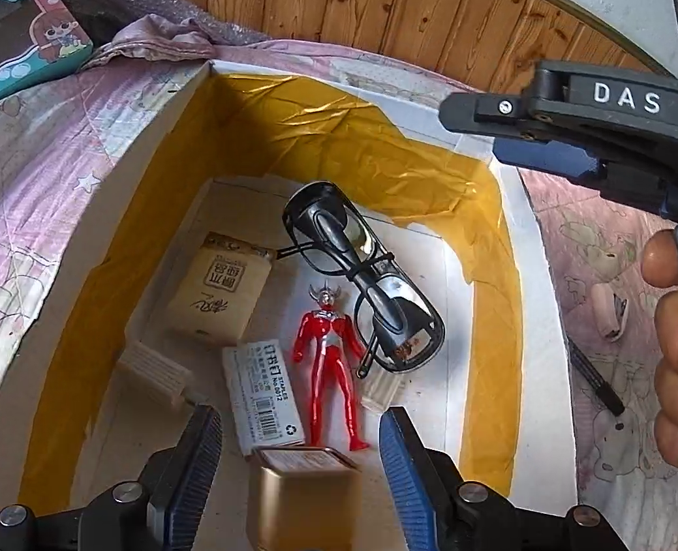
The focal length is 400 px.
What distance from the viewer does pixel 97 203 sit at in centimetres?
16.1

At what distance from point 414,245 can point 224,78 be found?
20.8 centimetres

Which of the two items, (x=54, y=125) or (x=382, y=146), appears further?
(x=54, y=125)

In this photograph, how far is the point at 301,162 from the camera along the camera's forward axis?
0.314 m

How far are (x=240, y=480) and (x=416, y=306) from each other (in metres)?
0.153

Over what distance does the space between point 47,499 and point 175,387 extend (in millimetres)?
97

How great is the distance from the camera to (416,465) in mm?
85

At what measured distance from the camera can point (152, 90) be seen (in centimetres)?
42.1

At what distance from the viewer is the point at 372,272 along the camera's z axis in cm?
26.2

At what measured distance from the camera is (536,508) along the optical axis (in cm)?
13.8

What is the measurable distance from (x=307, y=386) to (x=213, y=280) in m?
0.093

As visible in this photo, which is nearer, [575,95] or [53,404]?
[575,95]

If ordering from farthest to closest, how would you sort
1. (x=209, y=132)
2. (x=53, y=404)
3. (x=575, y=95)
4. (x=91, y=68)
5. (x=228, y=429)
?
(x=91, y=68) > (x=209, y=132) > (x=228, y=429) > (x=53, y=404) > (x=575, y=95)

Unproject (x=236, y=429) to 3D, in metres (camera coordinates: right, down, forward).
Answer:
(-0.060, 0.092, 0.221)

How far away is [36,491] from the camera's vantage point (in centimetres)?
12.0

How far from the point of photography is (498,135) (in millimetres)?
152

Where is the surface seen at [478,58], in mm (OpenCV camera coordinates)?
(223, -340, 534)

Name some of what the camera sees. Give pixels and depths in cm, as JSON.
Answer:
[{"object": "tan tissue pack", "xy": [222, 287], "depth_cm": 25.2}, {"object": "open white box", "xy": [515, 274], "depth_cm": 22.2}, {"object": "gold tin", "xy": [300, 522], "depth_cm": 14.0}, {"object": "black pen", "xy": [596, 379], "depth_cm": 30.2}]
